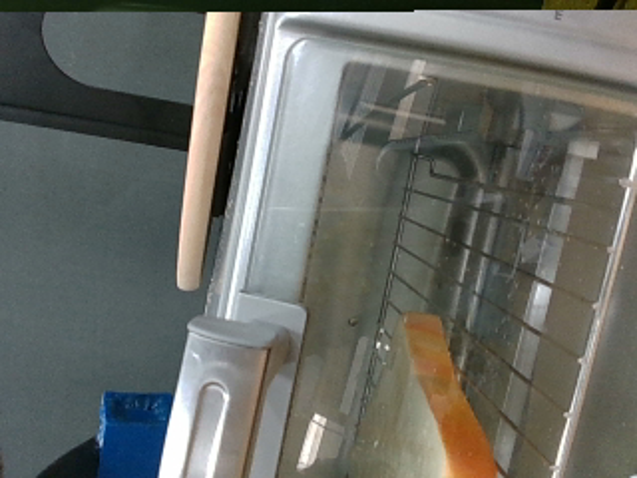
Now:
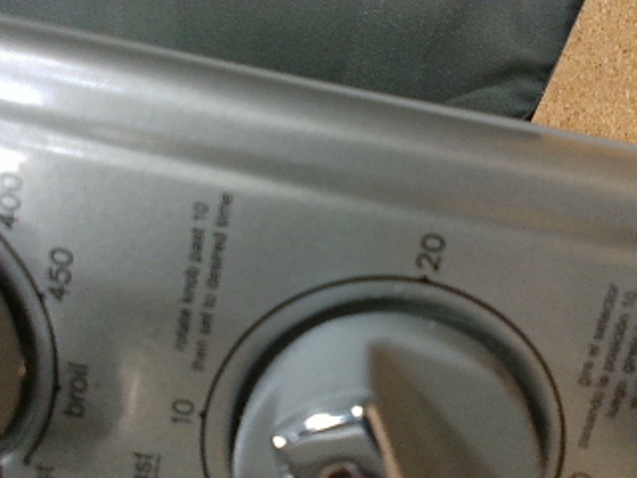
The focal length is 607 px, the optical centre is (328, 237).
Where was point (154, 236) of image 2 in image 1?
out of view
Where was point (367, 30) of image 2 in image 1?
out of view
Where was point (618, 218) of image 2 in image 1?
out of view
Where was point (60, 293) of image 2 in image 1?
out of view
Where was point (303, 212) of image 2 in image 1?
out of view
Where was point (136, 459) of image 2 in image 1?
out of view
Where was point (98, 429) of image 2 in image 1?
out of view
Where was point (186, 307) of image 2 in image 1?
out of view
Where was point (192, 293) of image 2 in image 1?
out of view
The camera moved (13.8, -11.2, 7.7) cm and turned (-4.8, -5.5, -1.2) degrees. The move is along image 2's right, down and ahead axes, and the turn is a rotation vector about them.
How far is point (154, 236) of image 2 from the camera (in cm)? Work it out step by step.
In image 1: out of view, so can't triangulate
Depth by eye ~ 6.8 cm
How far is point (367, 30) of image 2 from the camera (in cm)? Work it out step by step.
In image 1: out of view, so can't triangulate
Depth by eye ~ 31.8 cm
